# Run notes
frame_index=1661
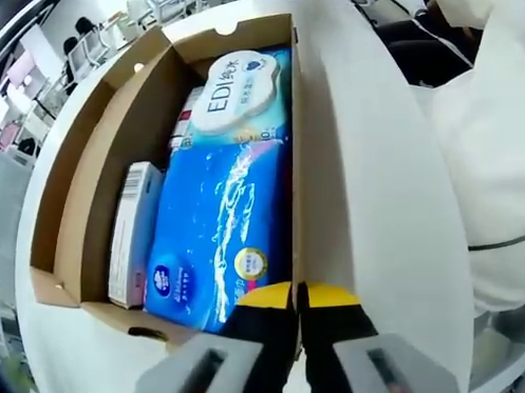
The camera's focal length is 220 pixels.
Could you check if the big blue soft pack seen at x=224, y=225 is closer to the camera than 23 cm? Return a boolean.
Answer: true
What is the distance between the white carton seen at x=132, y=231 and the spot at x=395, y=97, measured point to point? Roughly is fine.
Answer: 30 cm
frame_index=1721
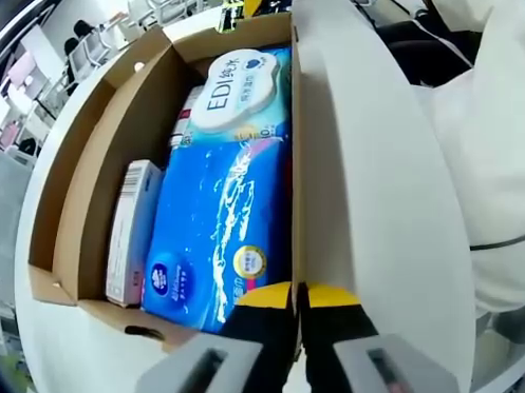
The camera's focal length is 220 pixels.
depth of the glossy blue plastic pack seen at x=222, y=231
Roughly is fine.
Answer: 13 cm
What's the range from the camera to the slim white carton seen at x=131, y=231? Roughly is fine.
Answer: 15 cm
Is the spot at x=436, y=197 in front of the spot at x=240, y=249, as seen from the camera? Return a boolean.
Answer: false
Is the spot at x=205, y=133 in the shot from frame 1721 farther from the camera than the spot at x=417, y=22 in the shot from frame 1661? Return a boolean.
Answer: false
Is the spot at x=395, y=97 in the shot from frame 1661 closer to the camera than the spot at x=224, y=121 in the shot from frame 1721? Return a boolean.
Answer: false
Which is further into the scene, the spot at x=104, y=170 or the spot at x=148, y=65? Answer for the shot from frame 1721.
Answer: the spot at x=148, y=65
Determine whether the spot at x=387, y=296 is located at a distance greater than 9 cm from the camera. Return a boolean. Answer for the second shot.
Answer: true
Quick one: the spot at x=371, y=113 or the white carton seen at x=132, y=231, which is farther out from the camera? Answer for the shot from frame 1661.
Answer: the spot at x=371, y=113
